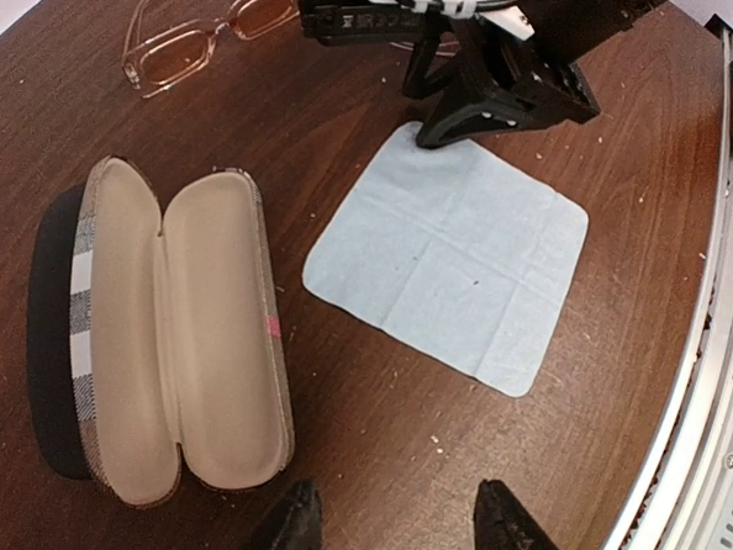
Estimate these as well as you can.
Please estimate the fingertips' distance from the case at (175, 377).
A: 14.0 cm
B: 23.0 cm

A

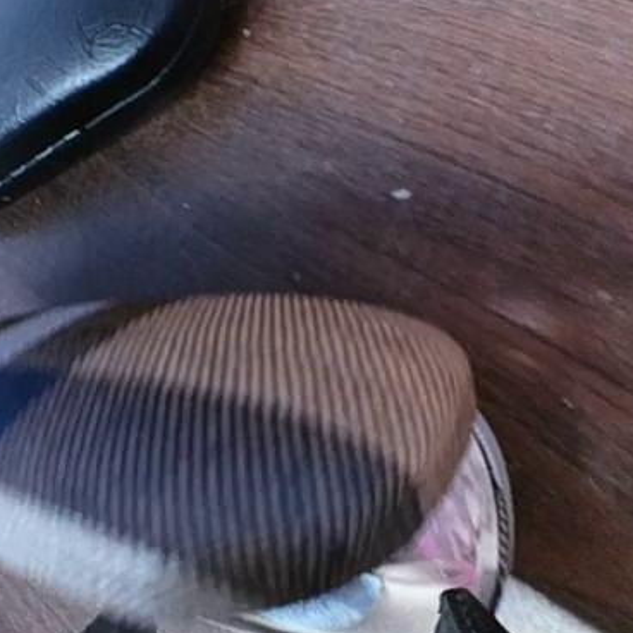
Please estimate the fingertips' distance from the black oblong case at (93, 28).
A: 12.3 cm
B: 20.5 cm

A

